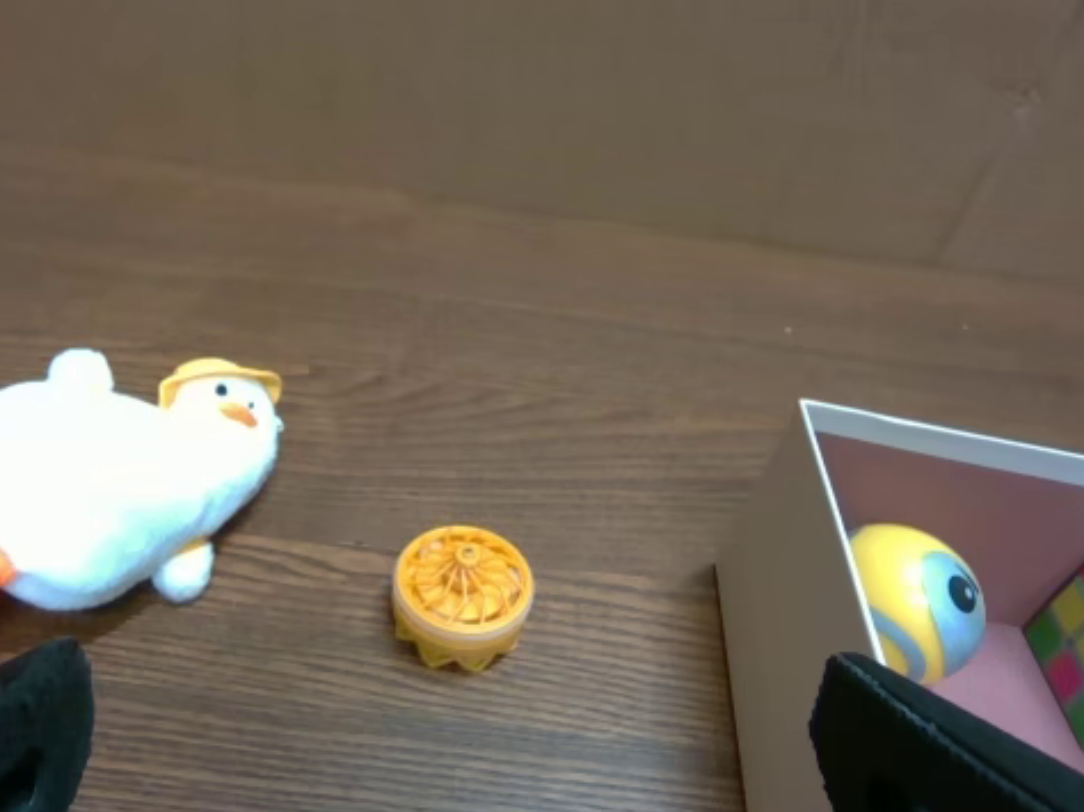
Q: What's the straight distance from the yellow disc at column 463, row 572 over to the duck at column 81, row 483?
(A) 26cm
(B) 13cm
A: (B) 13cm
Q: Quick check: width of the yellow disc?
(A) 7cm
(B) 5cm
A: (B) 5cm
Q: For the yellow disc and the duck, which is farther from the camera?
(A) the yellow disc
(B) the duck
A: (A) the yellow disc
